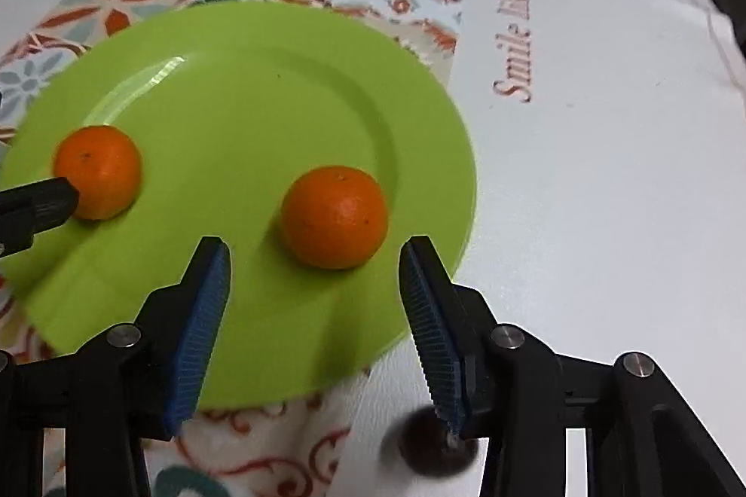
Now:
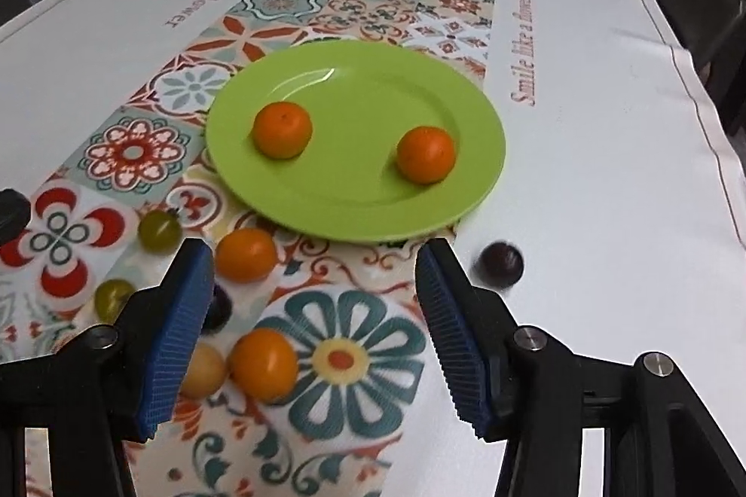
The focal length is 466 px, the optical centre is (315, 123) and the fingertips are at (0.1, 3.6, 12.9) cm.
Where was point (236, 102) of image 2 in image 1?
[53, 116]
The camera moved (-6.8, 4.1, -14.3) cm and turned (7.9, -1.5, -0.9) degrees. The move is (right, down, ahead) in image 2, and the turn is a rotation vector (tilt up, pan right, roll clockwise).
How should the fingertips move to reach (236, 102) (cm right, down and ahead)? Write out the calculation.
Match in image 1: (53, 116)
Lens distortion: too large to triangulate
Depth ~ 35.9 cm
Right of the camera = (x - centre x) * depth / focal length = (236 - 315) * 35.9 / 466 = -6.1 cm
Down from the camera = (y - centre y) * depth / focal length = (102 - 123) * 35.9 / 466 = -1.6 cm
From the fingertips = (right, down, depth) - fingertips = (-6.1, -1.6, 35.9) - (0.1, 3.6, 12.9) = (-6.2, -5.2, 23.0) cm
Would closing now pinch that exact spot? no
